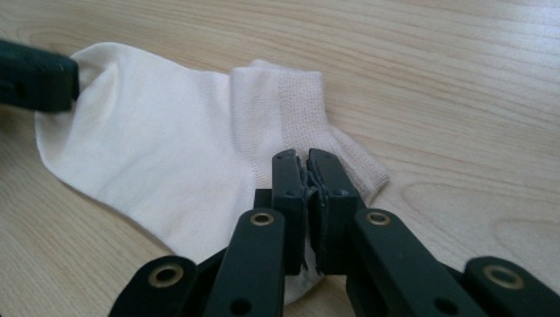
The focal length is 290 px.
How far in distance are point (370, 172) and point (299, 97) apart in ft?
0.12

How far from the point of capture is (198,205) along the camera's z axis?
0.10m

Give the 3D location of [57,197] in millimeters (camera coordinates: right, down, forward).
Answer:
(-115, 20, 148)

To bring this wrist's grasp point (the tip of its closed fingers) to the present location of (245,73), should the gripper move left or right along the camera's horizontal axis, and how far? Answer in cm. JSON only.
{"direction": "left", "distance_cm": 2.2}

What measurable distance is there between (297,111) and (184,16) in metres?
0.15

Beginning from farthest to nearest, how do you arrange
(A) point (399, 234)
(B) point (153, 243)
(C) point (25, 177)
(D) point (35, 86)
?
(C) point (25, 177), (D) point (35, 86), (B) point (153, 243), (A) point (399, 234)

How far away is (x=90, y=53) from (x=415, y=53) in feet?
0.58

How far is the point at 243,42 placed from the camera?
17.1 cm

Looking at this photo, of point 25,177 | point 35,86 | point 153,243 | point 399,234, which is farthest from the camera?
point 25,177

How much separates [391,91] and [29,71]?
171 millimetres

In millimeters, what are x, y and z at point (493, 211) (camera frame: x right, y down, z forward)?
(71, 18, 95)

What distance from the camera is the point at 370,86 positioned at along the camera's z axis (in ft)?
0.43

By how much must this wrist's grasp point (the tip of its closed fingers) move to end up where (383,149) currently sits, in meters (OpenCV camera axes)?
(0.033, -0.010, 0.003)

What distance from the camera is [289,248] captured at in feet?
0.24

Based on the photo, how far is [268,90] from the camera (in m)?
0.11

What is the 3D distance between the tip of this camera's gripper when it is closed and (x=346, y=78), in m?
0.06

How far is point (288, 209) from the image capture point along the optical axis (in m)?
0.07

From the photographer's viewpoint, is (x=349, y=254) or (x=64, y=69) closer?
(x=349, y=254)

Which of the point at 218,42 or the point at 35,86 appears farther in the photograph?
the point at 218,42

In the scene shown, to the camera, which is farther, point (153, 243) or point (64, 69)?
point (64, 69)

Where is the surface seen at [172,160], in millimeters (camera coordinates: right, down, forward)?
(-44, 1, 119)

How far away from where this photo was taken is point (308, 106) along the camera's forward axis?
102mm

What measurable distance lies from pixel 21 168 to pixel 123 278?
0.11m

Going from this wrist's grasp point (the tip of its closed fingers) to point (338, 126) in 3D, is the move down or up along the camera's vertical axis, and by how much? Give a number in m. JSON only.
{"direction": "up", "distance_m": 0.021}

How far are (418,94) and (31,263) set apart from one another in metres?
0.19

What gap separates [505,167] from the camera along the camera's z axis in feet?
0.33

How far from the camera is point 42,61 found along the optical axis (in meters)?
0.15
